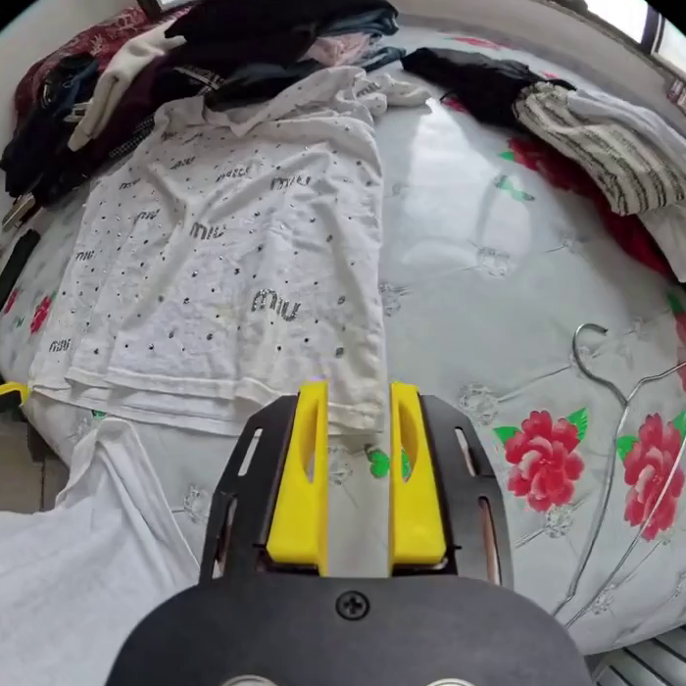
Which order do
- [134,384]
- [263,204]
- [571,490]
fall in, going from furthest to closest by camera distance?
[263,204] → [134,384] → [571,490]

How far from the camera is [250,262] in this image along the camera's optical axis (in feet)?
0.866

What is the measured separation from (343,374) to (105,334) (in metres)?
0.299

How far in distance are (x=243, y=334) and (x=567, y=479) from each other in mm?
309

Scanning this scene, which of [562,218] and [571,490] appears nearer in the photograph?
[571,490]

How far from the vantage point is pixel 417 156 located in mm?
307

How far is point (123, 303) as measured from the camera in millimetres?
277

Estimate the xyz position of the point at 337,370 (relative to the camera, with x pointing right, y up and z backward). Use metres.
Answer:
(-0.004, -0.021, -0.213)

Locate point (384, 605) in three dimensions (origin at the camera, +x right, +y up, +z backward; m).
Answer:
(0.008, -0.048, -0.036)

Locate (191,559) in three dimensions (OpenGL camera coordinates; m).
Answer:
(-0.134, -0.179, -0.166)

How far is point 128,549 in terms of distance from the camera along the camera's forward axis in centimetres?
16.6

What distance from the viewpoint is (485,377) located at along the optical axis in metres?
0.202

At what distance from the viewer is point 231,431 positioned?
0.208 meters

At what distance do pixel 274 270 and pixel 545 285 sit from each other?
261 millimetres

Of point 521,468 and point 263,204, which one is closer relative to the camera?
point 521,468

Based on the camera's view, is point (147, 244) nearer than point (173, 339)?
No

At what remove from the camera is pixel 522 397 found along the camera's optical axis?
0.632ft

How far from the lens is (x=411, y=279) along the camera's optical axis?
0.781 feet

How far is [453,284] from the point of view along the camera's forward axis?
233mm

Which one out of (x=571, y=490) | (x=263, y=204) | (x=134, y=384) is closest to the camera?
(x=571, y=490)

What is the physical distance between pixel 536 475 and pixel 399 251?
0.745ft

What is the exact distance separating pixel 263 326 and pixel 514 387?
220 millimetres

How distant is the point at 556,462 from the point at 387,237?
250 millimetres
